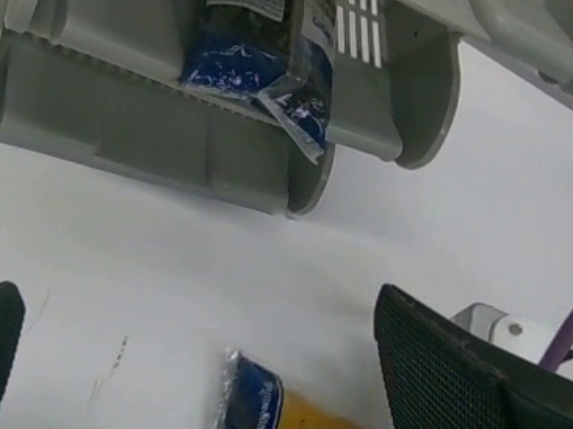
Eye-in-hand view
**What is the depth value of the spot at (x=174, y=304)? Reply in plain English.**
Measured from the camera, the spot at (x=174, y=304) is 386 millimetres away.

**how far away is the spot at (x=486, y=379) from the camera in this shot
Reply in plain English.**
The z-distance from the camera to the spot at (x=486, y=379) is 90 millimetres.

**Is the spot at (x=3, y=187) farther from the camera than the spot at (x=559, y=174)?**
Nope

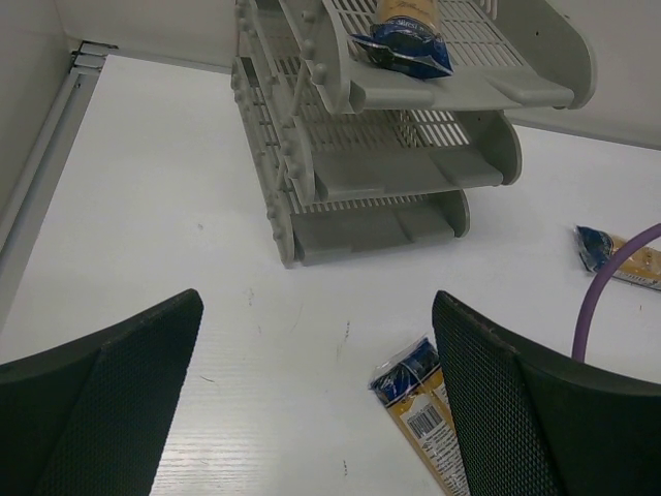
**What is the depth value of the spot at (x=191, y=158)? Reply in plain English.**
Measured from the camera, the spot at (x=191, y=158) is 502 millimetres away.

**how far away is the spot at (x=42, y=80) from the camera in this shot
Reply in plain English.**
The z-distance from the camera to the spot at (x=42, y=80) is 518 millimetres.

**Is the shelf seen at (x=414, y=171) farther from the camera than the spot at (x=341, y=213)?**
Nope

